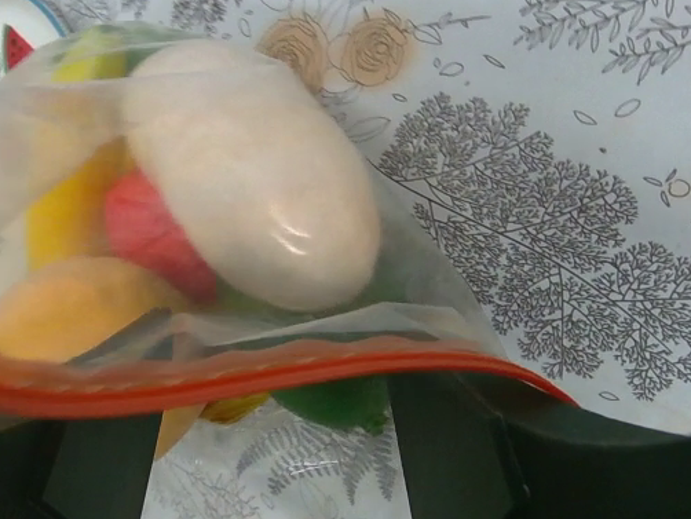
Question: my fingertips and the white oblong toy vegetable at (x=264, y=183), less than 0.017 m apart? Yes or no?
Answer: No.

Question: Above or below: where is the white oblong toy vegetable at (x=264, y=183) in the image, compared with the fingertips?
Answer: Above.

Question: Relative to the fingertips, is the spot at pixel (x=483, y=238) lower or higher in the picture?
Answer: Higher.

